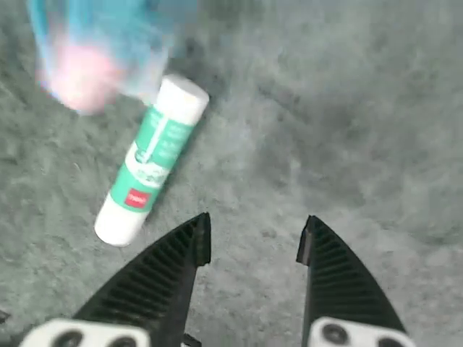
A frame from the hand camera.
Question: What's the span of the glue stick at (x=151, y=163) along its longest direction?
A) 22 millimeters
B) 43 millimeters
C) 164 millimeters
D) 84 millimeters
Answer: D) 84 millimeters

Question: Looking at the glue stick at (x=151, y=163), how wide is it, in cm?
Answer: 2.0 centimeters

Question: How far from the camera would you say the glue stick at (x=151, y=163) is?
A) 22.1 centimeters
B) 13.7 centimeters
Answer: B) 13.7 centimeters

